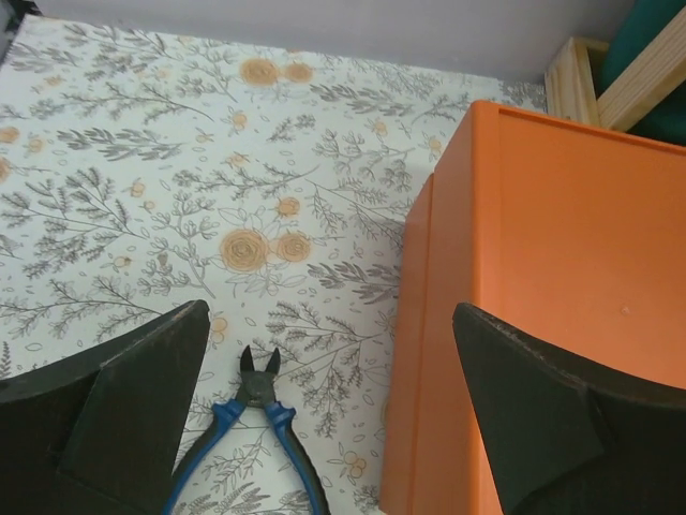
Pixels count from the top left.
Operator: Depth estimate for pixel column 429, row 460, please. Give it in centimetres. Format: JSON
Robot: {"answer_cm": 21.0}
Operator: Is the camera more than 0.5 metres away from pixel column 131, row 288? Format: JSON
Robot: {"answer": false}
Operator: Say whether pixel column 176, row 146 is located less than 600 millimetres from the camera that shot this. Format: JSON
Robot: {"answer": true}
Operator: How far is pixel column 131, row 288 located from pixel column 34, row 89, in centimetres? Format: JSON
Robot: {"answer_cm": 22.5}
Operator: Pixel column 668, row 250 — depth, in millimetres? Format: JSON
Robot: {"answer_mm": 225}
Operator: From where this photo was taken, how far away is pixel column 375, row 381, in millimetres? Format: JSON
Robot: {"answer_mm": 320}
